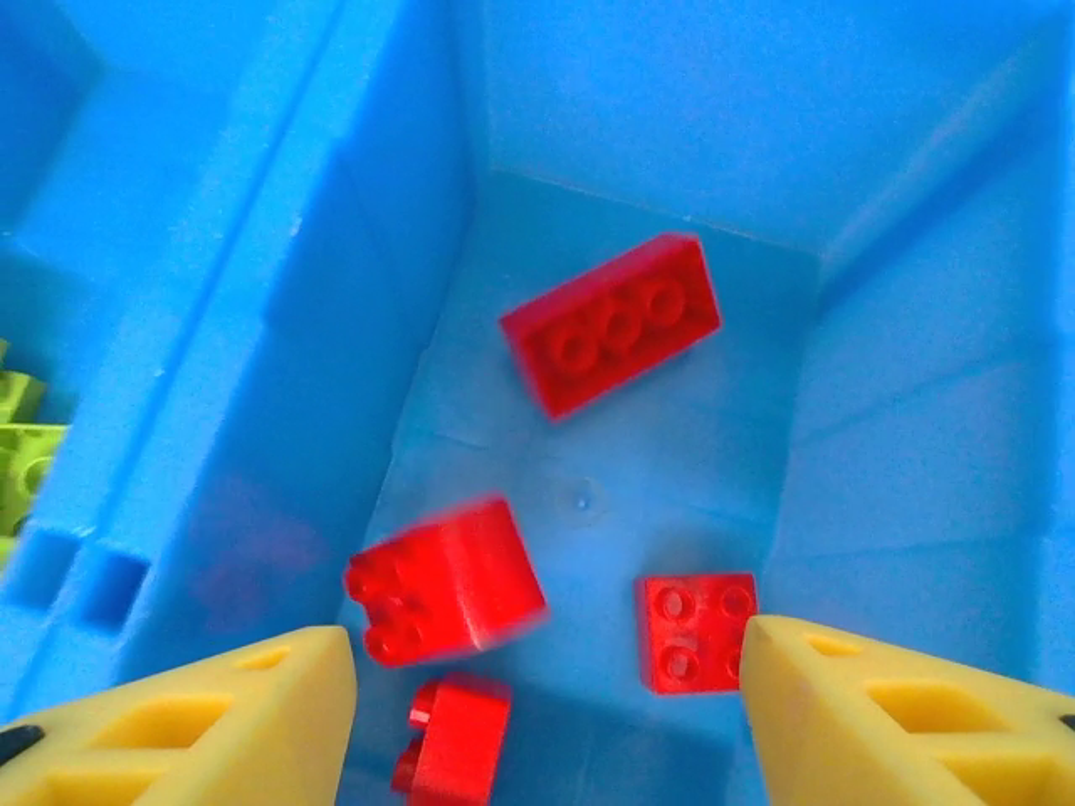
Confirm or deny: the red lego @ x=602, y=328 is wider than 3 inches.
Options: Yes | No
No
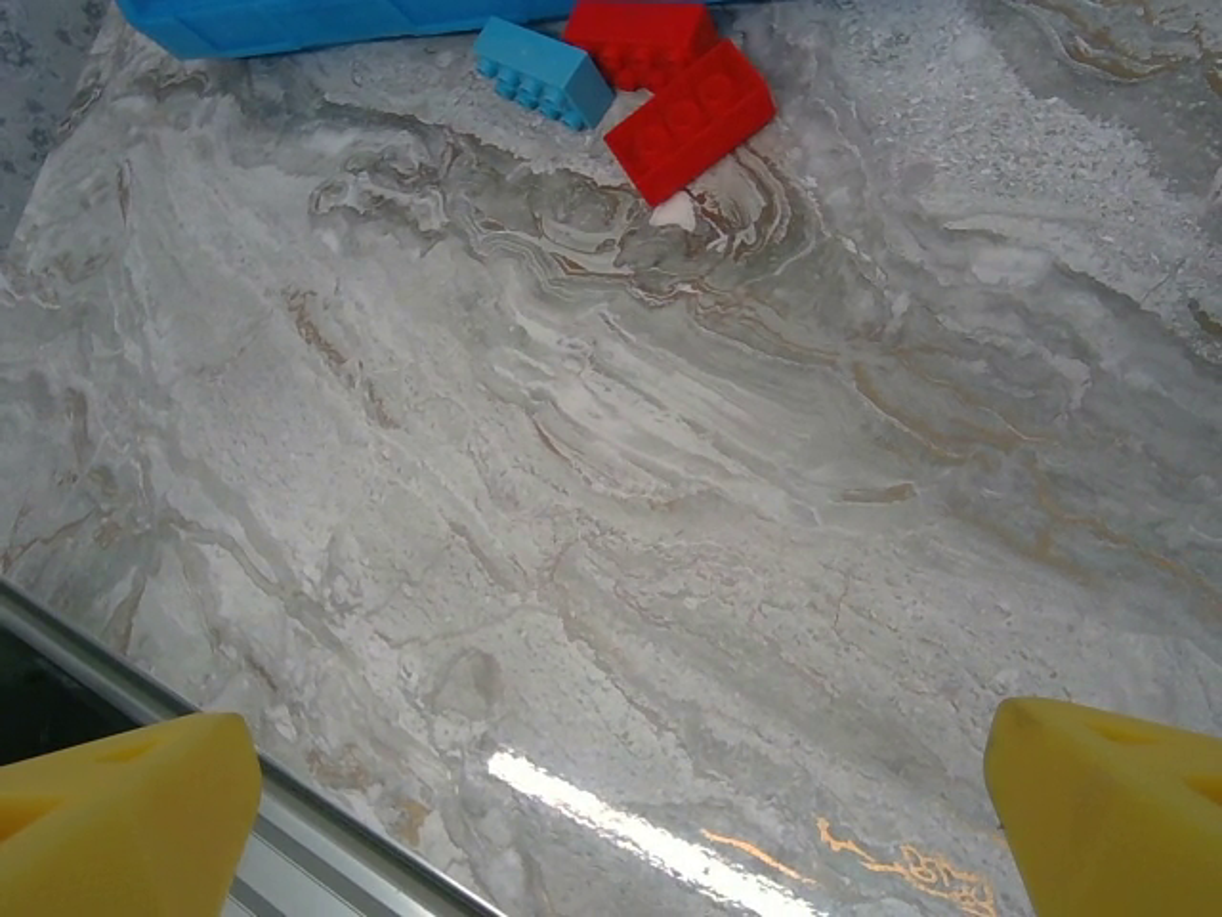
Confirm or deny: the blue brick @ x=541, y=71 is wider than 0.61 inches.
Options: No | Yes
Yes
